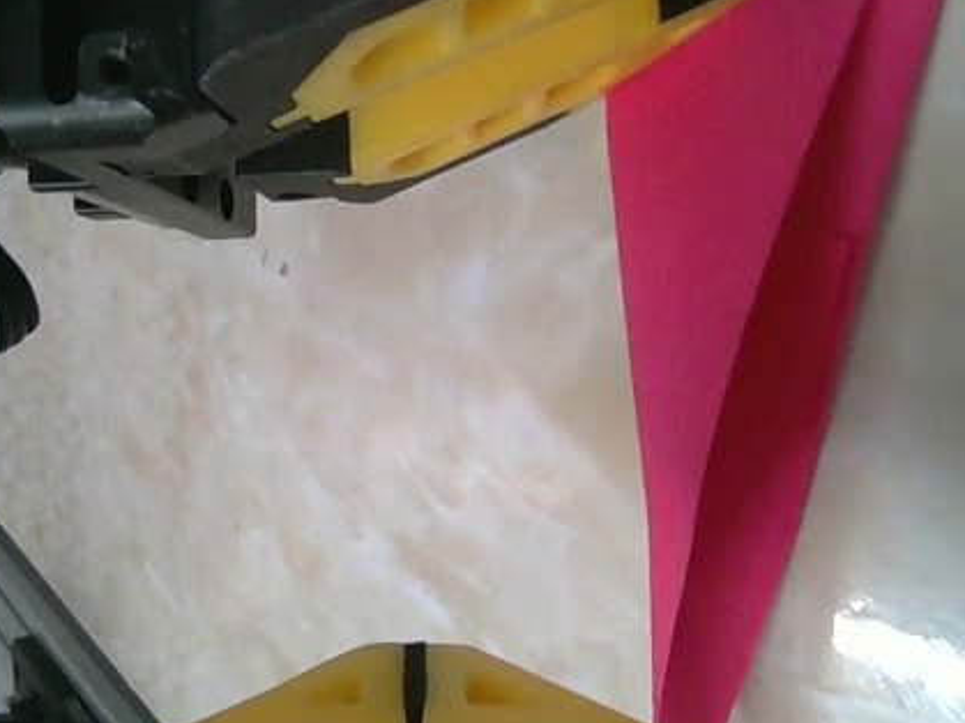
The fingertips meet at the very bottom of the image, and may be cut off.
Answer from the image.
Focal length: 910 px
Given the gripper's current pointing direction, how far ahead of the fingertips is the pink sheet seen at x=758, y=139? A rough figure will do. 5 cm.
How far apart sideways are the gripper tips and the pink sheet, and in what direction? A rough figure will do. Right by 5 cm.
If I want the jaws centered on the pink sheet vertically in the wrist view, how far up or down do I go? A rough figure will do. Up by 5 cm.
